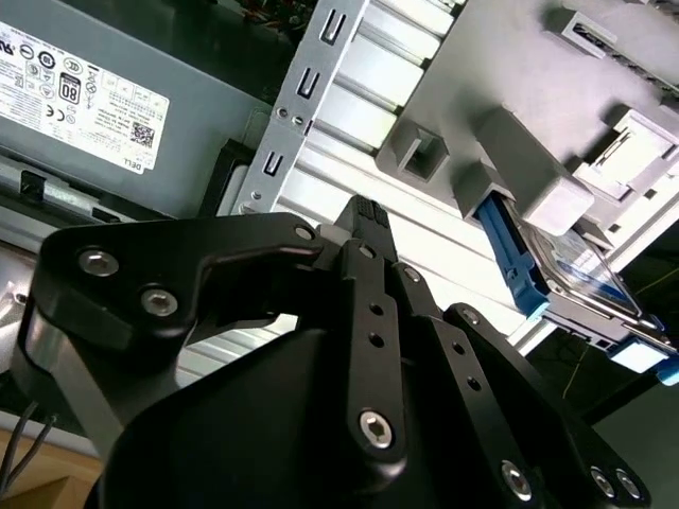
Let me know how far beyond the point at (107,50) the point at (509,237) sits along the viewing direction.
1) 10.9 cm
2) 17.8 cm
1) 10.9 cm
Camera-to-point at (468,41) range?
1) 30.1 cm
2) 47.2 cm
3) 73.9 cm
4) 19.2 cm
1) 30.1 cm
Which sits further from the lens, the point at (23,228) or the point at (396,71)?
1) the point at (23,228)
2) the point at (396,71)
2) the point at (396,71)
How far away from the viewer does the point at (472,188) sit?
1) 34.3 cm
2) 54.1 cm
1) 34.3 cm
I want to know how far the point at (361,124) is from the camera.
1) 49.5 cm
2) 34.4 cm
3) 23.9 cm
2) 34.4 cm
